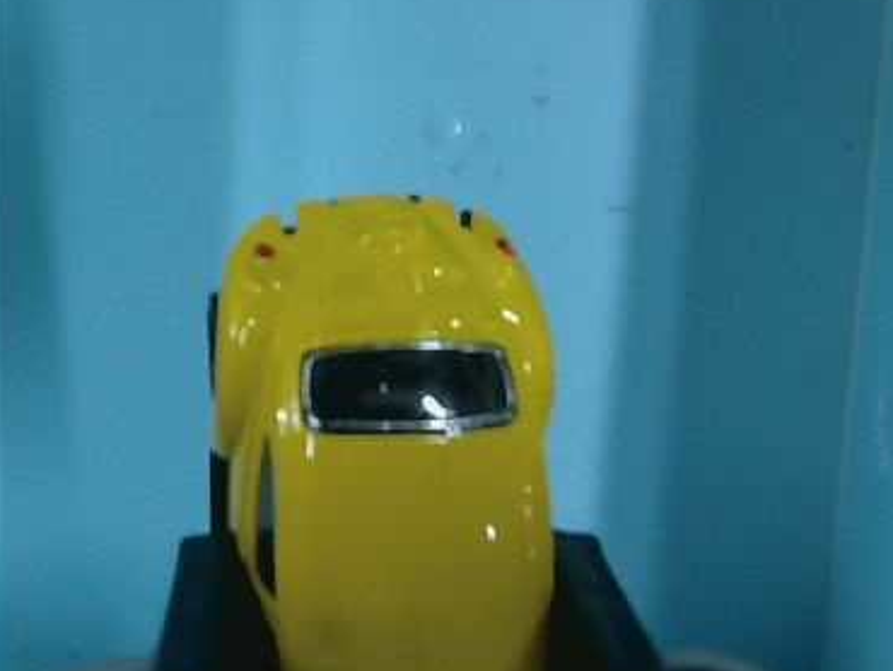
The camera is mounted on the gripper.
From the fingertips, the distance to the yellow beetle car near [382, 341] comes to 4.7 centimetres.
